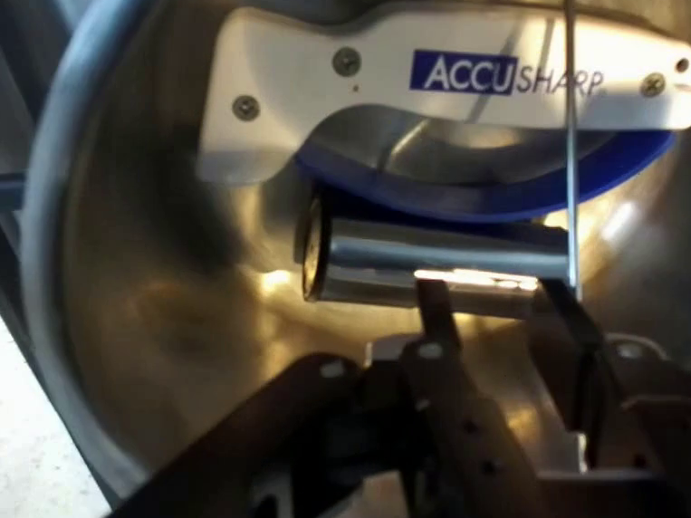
Is the white sharpener seen at <470, 66> nearer than 300 mm to the camera or not?
yes
Find the real distance, not the image one, between the spot at <78, 329> and the stirrer seen at <571, 126>. (Unit: mm) Roughly is fine.
137 mm
What's the distance to the shiny cylinder seen at <379, 261> from the camera position? (Unit: mm) Roughly is fine.
190 mm
how far away is the stirrer seen at <571, 126> from the camera in this shot
(Unit: mm) Roughly is fine.
183 mm
Which of the two, the spot at <640, 326> or the spot at <82, 440>, is further from the camera?
the spot at <640, 326>
The spot at <559, 226> is how far from the camera? (Unit: mm) Roughly is fine.
208 mm
Estimate how far from the lens the spot at <503, 377> is. (Unit: mm) Roughly is fine.
220 mm
